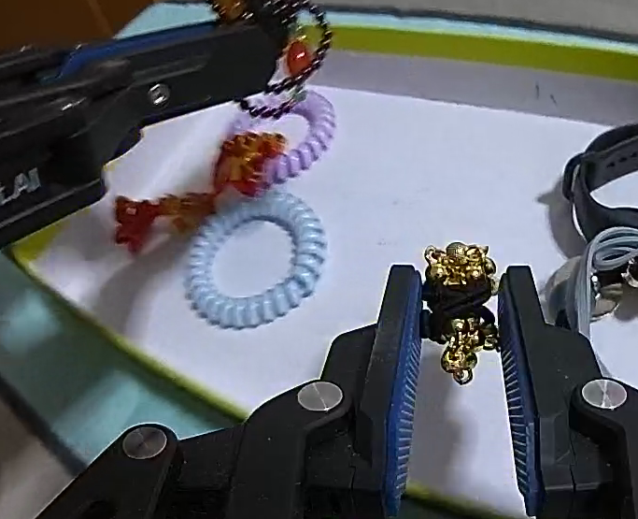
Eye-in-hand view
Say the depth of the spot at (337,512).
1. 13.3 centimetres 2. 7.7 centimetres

2.

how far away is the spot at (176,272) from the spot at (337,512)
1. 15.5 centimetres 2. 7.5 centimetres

1.

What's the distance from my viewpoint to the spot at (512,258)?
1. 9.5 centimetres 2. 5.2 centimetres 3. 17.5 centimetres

3.

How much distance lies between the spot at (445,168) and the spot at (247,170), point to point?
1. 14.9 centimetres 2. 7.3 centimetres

2.

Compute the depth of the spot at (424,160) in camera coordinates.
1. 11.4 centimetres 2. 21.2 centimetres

2.

